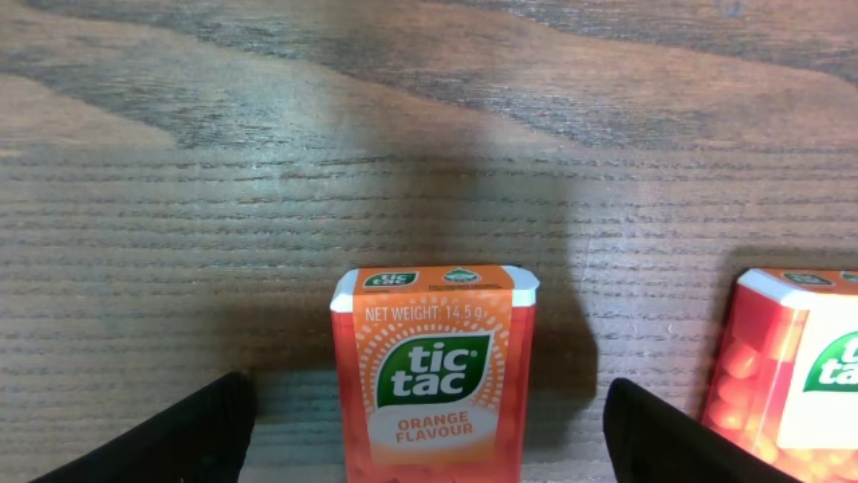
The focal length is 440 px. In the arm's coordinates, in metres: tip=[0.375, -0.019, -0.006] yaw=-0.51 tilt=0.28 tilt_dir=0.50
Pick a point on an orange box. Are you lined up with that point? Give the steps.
Orange box: pixel (435, 369)
Going straight down, the gripper lands at: (420, 403)
Error right in the picture ~ 0.002 m
Error up in the picture ~ 0.014 m
Picture right, in the arm's axes = (cos(yaw), sin(yaw)) = (cos(-0.51), sin(-0.51)) = (0.873, -0.488)
Picture up, in the arm's axes = (-sin(yaw), cos(yaw)) = (0.488, 0.873)
Move = error right * picture right + error up * picture up = 0.002 * (0.873, -0.488) + 0.014 * (0.488, 0.873) = (0.009, 0.011) m
New position = tip + move = (0.375, -0.019) + (0.009, 0.011) = (0.384, -0.008) m
Length of the move = sqrt(0.009**2 + 0.011**2) = 0.014 m
Lined up (within 0.02 m)? 0.014 < 0.02, so yes
